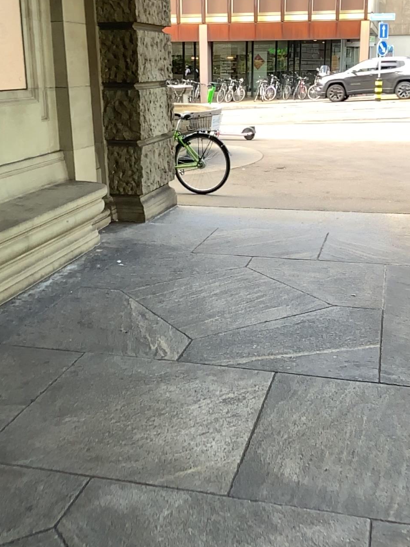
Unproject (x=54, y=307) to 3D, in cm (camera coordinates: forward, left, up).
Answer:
(417, 90, -20)

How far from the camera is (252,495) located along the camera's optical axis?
94.5 inches

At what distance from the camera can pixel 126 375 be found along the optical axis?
3.29 meters

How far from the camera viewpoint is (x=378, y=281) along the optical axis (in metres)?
4.56

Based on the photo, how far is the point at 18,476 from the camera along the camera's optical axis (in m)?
2.52

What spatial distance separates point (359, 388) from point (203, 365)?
2.46ft

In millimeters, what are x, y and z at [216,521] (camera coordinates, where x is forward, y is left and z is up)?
(2273, -39, -800)

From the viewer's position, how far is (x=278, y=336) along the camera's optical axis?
3.72m

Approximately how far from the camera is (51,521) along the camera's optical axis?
2280 mm

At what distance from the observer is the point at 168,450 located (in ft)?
8.77

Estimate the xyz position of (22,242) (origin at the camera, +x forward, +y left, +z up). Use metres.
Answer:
(4.41, 1.16, 0.20)

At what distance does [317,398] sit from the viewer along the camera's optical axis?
121 inches

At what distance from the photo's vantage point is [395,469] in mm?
2529
